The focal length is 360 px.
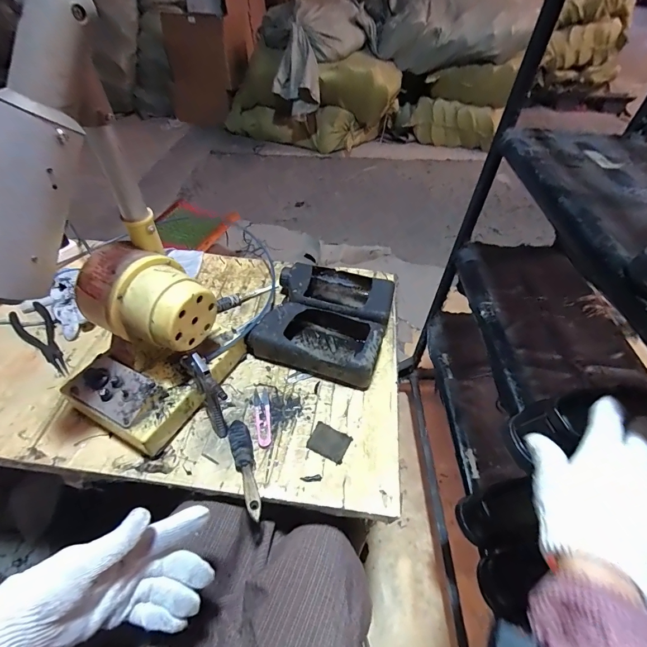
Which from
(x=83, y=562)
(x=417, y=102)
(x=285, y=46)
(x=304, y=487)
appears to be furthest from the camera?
(x=417, y=102)

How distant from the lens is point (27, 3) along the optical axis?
0.273 m

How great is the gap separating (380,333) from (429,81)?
240.6cm

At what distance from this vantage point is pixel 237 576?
47.2 centimetres

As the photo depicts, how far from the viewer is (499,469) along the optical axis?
2.160 ft

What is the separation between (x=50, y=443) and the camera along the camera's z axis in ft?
1.683

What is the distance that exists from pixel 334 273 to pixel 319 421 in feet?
1.038

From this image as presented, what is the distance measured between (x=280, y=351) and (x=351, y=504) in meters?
0.251

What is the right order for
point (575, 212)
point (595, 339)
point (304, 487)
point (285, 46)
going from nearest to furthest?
point (575, 212)
point (304, 487)
point (595, 339)
point (285, 46)

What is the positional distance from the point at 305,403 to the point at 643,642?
42.1 cm

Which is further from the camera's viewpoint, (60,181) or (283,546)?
(283,546)

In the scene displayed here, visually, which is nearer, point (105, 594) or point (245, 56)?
point (105, 594)

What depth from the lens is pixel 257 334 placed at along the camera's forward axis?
1.938 ft

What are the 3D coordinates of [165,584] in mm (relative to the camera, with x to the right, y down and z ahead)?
(-148, 244, 332)

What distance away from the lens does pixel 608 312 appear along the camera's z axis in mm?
616

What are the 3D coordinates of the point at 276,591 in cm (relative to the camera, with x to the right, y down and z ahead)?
(-5.6, 31.7, 42.0)

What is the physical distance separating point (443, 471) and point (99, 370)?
35.31 inches

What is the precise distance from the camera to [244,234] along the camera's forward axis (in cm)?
173.4

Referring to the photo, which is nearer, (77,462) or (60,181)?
(60,181)

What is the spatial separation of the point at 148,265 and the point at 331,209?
1667 mm

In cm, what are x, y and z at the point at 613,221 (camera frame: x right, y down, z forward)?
(32.2, -11.3, 39.4)

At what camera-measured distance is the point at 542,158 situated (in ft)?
1.658

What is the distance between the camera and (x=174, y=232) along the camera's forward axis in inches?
52.29
